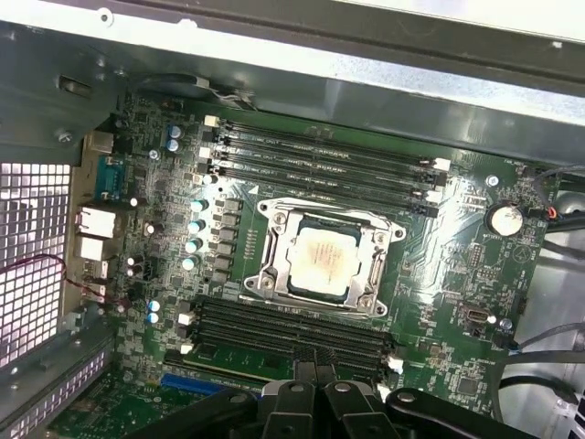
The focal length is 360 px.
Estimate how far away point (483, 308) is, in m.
0.253
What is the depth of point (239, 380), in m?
0.257
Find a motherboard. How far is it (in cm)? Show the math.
Pixel: (281, 237)
Edges: (108, 233), (525, 302)
Apparent size = √((525 − 108)² + (302 − 233)²) = 423 px
Real size ≈ 28.7 cm
Distance from the camera = focal length × real size / apparent size = 360 × 28.7 / 423 = 24.4 cm
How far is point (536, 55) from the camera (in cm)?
9.1
